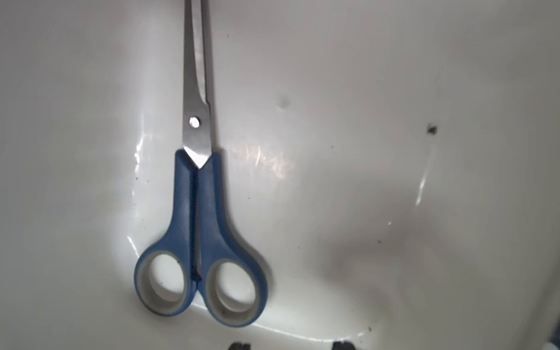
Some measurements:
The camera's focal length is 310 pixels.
Operator: What's the depth of pixel (186, 150) in this frame (centimeters)?
Robot: The distance between the lens and pixel (186, 150) is 15.4 centimeters.
Operator: Taking depth into account, what's the distance between pixel (202, 25) and pixel (225, 27) (centimeters)?
Robot: From pixel (202, 25) to pixel (225, 27) it is 1.1 centimeters.
Operator: Need depth of pixel (225, 27) from the camera. Measure in centimeters.
Robot: Looking through the camera, pixel (225, 27) is about 15.1 centimeters away.
Operator: What's the z-distance of pixel (234, 266) from the camera (centimeters)?
Robot: In this image, the depth of pixel (234, 266) is roughly 16.0 centimeters.
Operator: Length of the straight line joining pixel (234, 266) and pixel (309, 302) (centimeters)?
Robot: The straight-line distance between pixel (234, 266) and pixel (309, 302) is 4.3 centimeters.
Operator: Can you tell if pixel (309, 302) is more than 7 centimeters away from the camera?
Robot: Yes.
